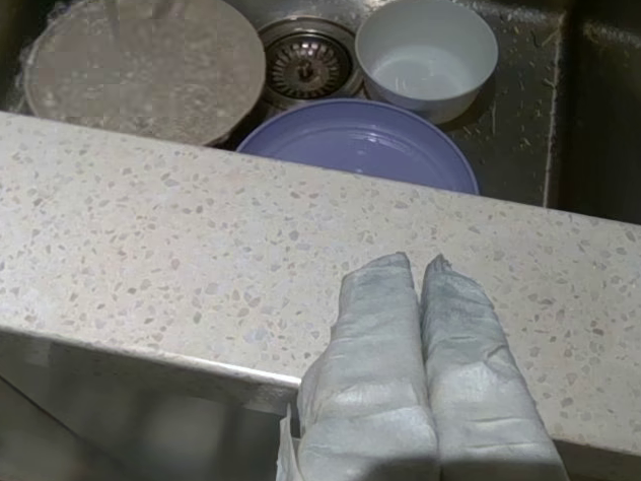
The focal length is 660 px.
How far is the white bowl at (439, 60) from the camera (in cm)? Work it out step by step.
True size ≈ 12.1 cm
Edges: (361, 27), (486, 80)
Size in the image = sqrt((486 - 361)^2 + (80 - 27)^2) = 136 px
Depth = focal length * true size / size in the image = 660 * 12.1 / 136 = 58.7 cm
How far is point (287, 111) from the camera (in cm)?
57.9
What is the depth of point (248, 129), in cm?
55.7
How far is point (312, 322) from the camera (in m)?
0.244
